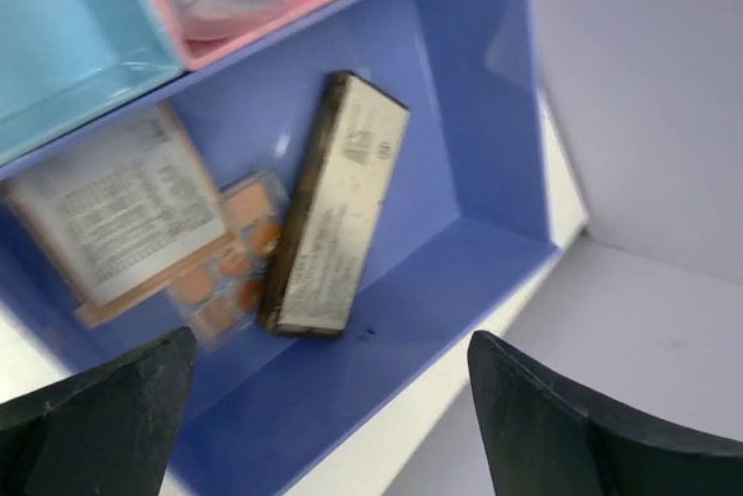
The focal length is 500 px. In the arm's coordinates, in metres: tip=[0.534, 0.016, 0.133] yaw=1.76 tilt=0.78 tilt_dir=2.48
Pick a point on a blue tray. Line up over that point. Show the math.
Blue tray: pixel (440, 42)
Going straight down, the gripper lands at: (218, 262)
Error right in the image ~ 0.133 m
Error up in the image ~ 0.090 m
Image right, in the arm's axes = (cos(yaw), sin(yaw)) = (cos(1.76), sin(1.76)) = (-0.188, 0.982)
Image up, in the arm's axes = (-sin(yaw), cos(yaw)) = (-0.982, -0.188)
Move = error right * image right + error up * image up = 0.133 * (-0.188, 0.982) + 0.090 * (-0.982, -0.188) = (-0.113, 0.114) m
Target = tip + move = (0.534, 0.016) + (-0.113, 0.114) = (0.421, 0.130) m
Distance to move = sqrt((-0.113)**2 + 0.114**2) = 0.161 m
Lined up before moving (within 0.02 m)? 0.161 >= 0.02, so no
